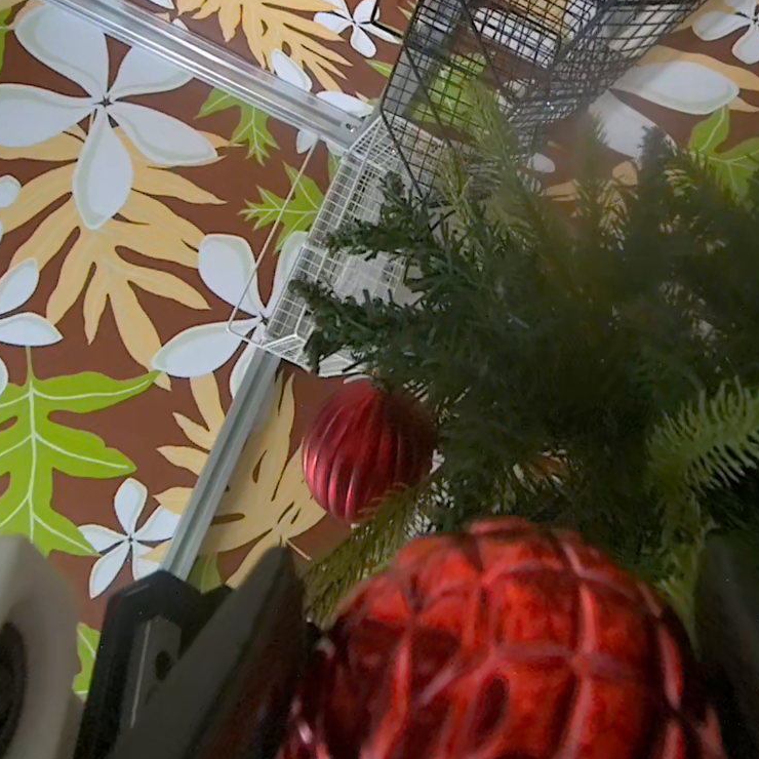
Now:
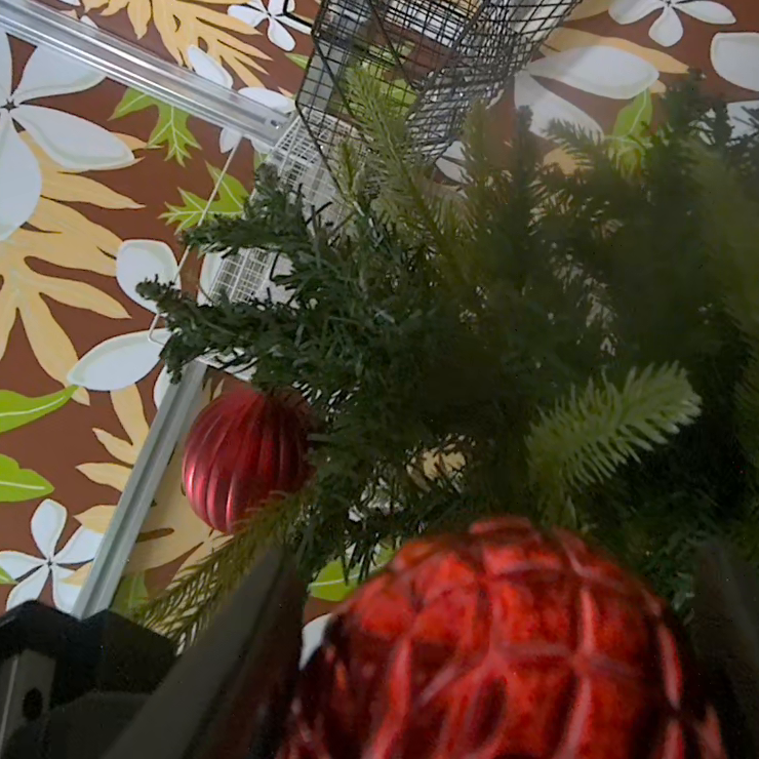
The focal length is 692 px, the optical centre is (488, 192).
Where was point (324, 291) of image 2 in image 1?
[453, 296]
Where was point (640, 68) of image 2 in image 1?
[720, 84]
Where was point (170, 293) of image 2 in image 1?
[309, 291]
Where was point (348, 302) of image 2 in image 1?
[479, 307]
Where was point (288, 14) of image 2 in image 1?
[374, 23]
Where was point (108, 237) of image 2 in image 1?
[191, 230]
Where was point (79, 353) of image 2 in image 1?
[162, 340]
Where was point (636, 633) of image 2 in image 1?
on the gripper
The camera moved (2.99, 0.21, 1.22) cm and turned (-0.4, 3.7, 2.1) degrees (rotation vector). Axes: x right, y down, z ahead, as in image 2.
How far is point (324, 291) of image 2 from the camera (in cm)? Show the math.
Same point in image 1: (453, 296)
Lens distortion: small
Without the rotation = (453, 296) rotated by (0.4, -3.7, -2.1) degrees = (412, 294)
Parallax in x = 412 - 324 = 88 px
Pixels from centre = 412 - 488 = -76 px
Depth = (focal length * move right - pixels from centre * move ahead) / parallax = (692 * 2.99 - (-76) * 1.22) / 88 = (2069.08 - (-92.72)) / 88 = 2161.8 / 88 = 24.6 cm
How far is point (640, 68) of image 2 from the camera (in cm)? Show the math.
Same point in image 1: (720, 84)
Lens distortion: small, but non-square pixels can throw off triangulation
Depth: about 64.5 cm
